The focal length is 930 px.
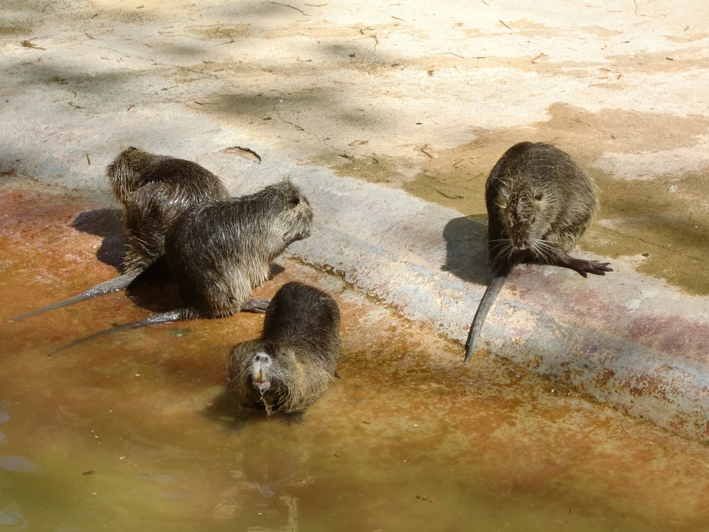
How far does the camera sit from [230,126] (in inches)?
208

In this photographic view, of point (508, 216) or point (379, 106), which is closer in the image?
point (508, 216)

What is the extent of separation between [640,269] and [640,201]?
0.74m

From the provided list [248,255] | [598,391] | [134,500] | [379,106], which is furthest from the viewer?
[379,106]

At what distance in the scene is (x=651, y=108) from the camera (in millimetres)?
5535

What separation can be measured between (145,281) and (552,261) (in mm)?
1939

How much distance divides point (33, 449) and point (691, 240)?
287 cm

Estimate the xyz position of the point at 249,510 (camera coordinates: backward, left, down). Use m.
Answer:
(-2.99, 0.34, 0.78)

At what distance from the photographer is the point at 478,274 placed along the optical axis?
406cm

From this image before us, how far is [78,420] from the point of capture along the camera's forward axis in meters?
3.43

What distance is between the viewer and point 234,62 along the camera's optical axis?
6.38 meters

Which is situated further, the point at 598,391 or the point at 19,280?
the point at 19,280

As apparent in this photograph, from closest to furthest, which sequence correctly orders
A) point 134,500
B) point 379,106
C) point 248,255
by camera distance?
point 134,500, point 248,255, point 379,106

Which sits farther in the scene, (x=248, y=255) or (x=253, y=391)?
(x=248, y=255)

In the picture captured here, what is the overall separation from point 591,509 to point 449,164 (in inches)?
95.1

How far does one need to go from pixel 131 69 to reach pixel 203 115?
1017mm

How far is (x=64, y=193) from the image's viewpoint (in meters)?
5.20

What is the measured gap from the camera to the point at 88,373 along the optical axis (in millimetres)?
3740

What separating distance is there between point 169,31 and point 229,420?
421 cm

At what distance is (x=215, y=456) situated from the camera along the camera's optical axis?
326 cm

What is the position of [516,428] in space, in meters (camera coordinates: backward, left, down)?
(-3.39, -0.59, 0.59)

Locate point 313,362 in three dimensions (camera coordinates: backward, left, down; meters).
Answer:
(-3.56, 0.16, 0.37)

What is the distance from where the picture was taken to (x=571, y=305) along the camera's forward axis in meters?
3.76
